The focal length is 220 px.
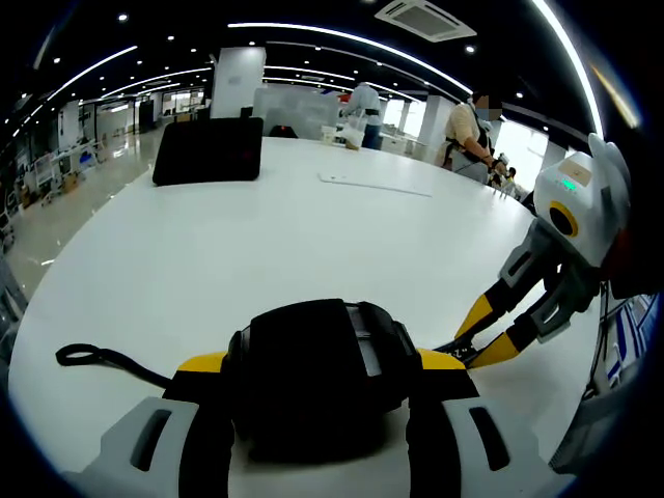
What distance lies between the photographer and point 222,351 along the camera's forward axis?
0.135 meters

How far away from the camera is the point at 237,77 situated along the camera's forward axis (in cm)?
359.3

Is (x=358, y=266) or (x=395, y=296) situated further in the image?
(x=358, y=266)

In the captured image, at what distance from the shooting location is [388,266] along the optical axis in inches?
9.89

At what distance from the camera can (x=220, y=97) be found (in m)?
3.735

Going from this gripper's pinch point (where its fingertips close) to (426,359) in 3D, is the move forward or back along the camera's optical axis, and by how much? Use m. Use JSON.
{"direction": "back", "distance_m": 0.032}

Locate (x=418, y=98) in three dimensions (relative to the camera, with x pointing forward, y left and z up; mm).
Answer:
(4805, -2635, 4487)

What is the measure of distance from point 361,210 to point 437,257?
0.489 ft

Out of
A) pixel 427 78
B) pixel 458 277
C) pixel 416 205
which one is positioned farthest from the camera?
pixel 427 78

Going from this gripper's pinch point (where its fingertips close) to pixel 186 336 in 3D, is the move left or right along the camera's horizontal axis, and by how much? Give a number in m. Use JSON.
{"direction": "left", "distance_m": 0.111}

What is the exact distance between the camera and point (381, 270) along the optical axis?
243 mm

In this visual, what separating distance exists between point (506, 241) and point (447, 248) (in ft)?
0.942

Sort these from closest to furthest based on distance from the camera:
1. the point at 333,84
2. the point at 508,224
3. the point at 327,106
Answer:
the point at 508,224 → the point at 327,106 → the point at 333,84

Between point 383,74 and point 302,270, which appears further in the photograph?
point 383,74

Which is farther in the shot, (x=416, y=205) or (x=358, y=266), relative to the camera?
(x=416, y=205)

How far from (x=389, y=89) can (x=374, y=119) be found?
3.837m

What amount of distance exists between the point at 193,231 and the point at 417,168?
0.909m

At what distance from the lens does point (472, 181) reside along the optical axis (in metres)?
1.152

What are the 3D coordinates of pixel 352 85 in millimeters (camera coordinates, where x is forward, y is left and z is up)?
(4977, -713, 4827)

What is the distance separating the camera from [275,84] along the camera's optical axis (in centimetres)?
478.5

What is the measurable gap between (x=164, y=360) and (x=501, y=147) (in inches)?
256.32

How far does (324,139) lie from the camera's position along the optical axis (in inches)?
34.11

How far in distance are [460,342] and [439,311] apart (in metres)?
0.054

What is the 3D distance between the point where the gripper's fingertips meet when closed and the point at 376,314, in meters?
0.051

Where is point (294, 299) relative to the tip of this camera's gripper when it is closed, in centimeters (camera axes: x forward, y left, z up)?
(7.4, 3.3, 1.8)

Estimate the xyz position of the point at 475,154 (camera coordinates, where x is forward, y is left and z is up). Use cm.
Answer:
(112.5, -99.6, 66.7)

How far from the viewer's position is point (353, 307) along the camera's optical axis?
0.264 feet
